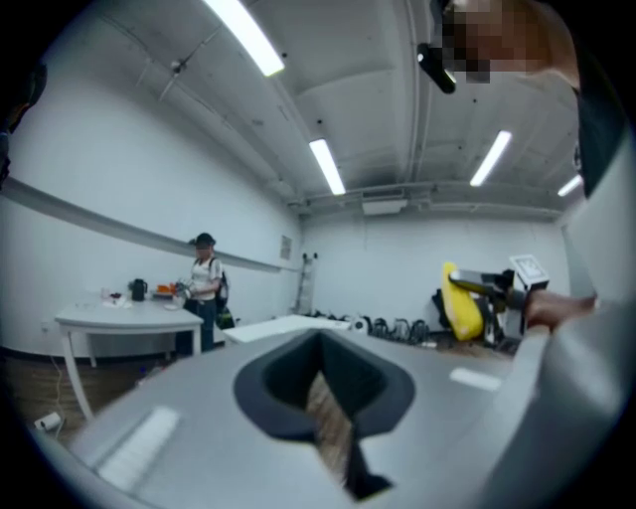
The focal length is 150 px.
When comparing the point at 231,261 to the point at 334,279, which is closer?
the point at 231,261

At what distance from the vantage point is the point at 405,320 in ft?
8.734

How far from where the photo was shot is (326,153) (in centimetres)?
183.7

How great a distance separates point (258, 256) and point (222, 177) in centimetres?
151.7

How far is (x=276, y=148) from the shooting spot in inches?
88.34

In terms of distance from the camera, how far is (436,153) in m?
2.107

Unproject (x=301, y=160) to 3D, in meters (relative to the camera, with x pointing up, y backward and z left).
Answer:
(1.761, -2.541, 0.328)

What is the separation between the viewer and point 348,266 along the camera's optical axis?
3576 millimetres

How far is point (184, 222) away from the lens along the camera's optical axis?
59.08 inches

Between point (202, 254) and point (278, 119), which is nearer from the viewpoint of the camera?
point (202, 254)

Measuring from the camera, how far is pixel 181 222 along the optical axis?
4.807ft

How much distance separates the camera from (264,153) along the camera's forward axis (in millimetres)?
2184

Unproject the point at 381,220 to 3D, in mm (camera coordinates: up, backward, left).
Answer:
(848, -3531, -1543)

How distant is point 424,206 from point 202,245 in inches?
158.26

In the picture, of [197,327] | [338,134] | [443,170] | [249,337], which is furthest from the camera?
[443,170]

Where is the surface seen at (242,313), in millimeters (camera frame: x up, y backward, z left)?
(-1051, -2382, 1342)

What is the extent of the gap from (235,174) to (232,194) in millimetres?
374

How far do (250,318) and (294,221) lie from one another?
254.9 centimetres

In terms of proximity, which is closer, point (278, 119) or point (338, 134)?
point (278, 119)

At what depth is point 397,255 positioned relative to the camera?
3.216 m

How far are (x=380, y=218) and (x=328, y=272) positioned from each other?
6.204 ft

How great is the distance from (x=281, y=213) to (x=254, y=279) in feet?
5.375

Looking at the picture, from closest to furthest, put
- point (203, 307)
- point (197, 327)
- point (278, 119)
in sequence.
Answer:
point (197, 327) < point (203, 307) < point (278, 119)
